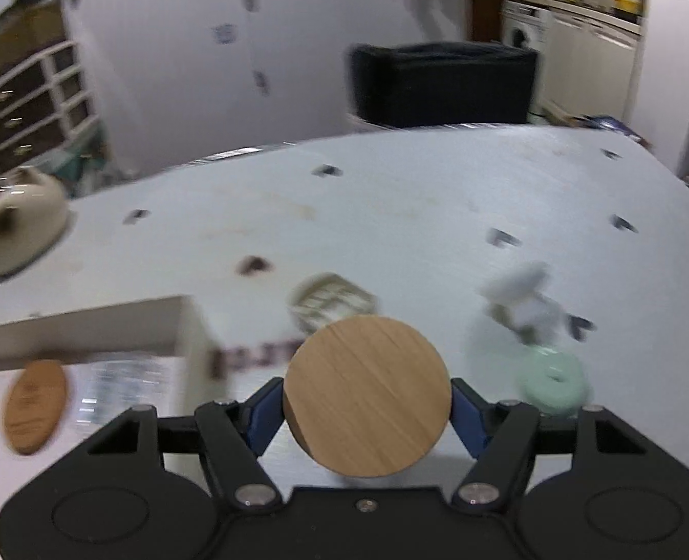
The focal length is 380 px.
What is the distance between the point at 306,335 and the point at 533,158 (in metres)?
0.37

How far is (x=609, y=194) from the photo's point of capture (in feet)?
1.23

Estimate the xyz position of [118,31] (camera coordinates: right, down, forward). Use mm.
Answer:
(-671, -720, 786)

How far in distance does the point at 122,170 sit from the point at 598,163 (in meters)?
1.31

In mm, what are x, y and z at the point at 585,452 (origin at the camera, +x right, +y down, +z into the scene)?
(48, 35, 60)

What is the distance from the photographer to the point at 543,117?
7.189ft

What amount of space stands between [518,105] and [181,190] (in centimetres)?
61.9

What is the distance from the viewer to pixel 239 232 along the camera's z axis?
0.38 meters

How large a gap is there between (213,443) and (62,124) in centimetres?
111.8

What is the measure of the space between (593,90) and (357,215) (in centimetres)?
207.2

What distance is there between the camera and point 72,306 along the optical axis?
1.110 feet

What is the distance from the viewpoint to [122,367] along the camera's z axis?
268 mm

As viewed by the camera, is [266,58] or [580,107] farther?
[580,107]

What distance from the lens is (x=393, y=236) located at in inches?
13.86

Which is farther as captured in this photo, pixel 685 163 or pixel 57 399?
pixel 685 163

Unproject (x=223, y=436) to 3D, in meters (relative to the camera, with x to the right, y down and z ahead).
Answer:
(-0.027, 0.034, 0.075)

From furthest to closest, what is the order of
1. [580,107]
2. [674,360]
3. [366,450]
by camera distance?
[580,107] > [674,360] > [366,450]

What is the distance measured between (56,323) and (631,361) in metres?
0.47

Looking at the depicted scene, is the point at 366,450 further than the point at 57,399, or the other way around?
the point at 57,399

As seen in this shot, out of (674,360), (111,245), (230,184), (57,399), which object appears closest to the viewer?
(674,360)

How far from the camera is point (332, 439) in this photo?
108mm

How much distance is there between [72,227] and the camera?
0.46 m

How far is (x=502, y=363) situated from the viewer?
0.24m
